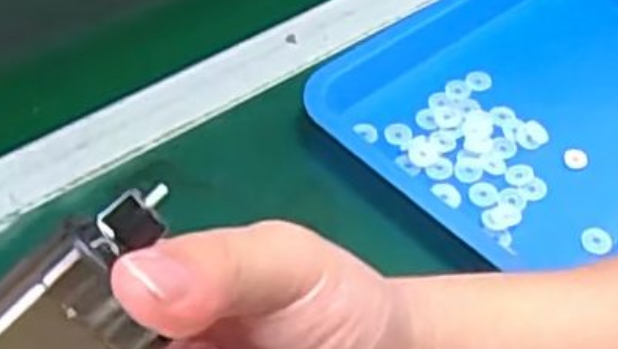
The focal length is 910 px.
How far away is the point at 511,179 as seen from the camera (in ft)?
1.759

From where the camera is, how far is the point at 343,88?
0.579 m

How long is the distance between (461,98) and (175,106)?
18.4 centimetres

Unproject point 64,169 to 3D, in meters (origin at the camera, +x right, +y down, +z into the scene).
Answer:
(-0.144, -0.004, 0.557)

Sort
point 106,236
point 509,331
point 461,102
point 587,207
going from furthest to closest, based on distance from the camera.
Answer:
point 461,102
point 587,207
point 509,331
point 106,236

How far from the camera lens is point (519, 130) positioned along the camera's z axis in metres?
0.562

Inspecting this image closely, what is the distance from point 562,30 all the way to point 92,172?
337 mm

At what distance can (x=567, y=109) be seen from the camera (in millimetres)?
584

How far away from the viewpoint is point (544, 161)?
1.798 ft

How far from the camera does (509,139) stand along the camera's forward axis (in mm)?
559

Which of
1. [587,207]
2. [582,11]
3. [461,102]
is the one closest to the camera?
[587,207]

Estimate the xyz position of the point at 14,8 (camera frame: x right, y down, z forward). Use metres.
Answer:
(-0.379, -0.216, 1.212)

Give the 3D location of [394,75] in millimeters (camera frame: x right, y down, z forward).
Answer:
(57, -66, 600)

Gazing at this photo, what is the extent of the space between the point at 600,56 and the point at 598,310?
332 millimetres

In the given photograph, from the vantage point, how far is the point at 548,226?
51.7 centimetres

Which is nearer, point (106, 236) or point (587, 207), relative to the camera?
point (106, 236)

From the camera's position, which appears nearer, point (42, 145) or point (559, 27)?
point (42, 145)

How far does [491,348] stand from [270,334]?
0.300ft

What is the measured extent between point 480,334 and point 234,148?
291 mm

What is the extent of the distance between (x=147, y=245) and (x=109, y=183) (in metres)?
0.332

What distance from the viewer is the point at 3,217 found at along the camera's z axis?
1.732 feet

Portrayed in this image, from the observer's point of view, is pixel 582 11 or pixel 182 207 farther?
pixel 582 11

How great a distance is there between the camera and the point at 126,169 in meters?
0.551
